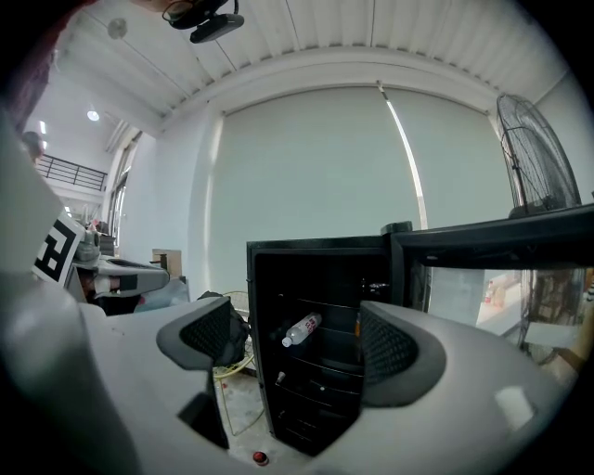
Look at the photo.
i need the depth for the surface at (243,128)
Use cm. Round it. 110 centimetres
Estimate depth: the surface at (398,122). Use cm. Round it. 76 centimetres
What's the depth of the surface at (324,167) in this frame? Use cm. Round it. 90 centimetres
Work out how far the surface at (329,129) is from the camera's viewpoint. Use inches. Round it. 36 inches
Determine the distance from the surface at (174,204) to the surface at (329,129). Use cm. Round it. 145 centimetres
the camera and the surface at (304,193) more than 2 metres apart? no
